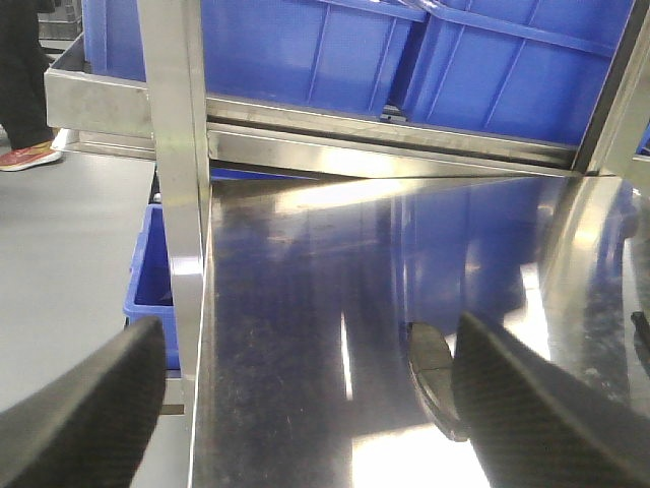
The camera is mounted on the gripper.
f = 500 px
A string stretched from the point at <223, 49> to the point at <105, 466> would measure 70 centimeters.
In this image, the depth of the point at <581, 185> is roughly 74 centimeters.
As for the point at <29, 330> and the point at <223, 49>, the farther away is the point at <29, 330>.
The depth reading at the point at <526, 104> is 79 centimeters.
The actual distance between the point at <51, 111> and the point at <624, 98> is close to 76 centimeters.
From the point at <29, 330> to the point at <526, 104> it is 135 centimeters.
